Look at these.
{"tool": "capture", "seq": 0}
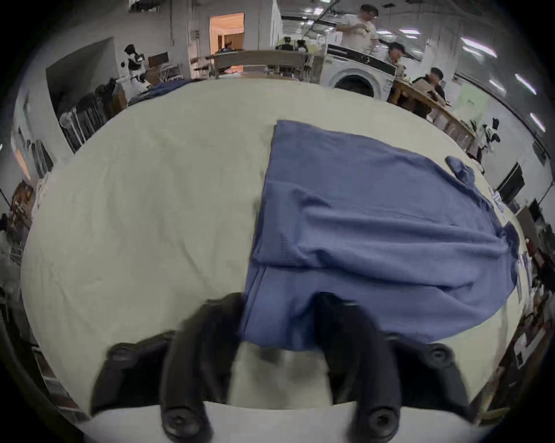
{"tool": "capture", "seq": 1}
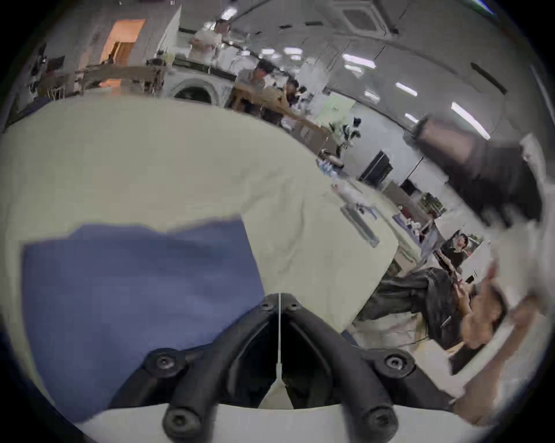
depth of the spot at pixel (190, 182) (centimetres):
24.0
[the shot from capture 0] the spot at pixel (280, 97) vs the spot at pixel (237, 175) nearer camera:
spot at pixel (237, 175)
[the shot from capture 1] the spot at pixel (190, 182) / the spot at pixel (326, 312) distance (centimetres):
28.7
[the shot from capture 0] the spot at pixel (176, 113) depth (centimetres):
29.6
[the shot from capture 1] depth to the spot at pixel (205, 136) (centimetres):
39.7
